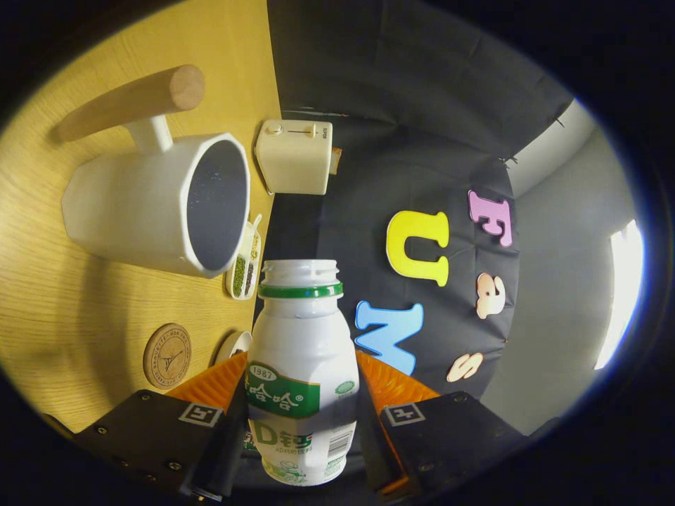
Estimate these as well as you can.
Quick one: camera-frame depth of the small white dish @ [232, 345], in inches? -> 13.1
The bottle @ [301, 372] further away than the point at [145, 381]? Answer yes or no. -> No.
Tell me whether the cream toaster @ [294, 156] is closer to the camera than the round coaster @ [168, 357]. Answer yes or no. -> No.
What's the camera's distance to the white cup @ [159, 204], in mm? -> 63
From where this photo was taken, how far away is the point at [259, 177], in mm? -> 493
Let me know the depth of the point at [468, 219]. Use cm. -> 83.3
